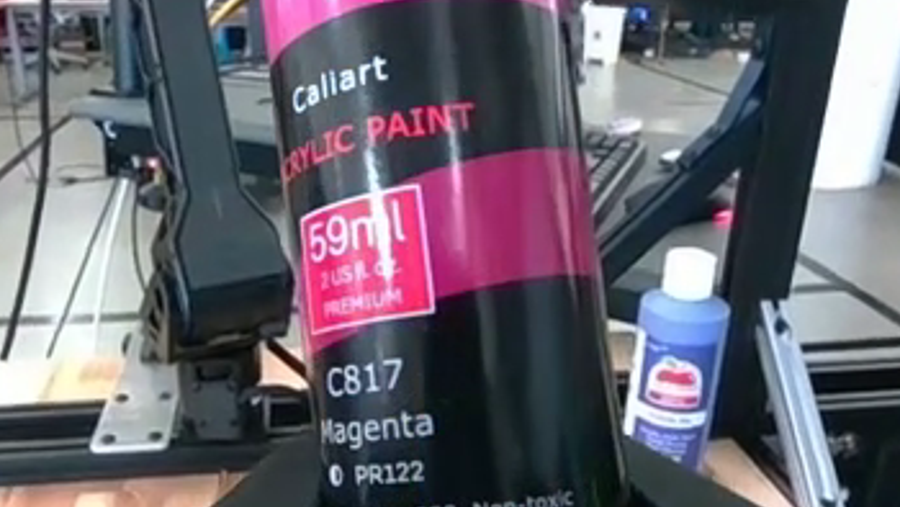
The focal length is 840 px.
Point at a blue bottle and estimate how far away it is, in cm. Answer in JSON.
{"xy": [667, 407], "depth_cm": 48.5}
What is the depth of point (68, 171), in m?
4.373
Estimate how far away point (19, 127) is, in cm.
507.6
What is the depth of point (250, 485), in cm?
8.5
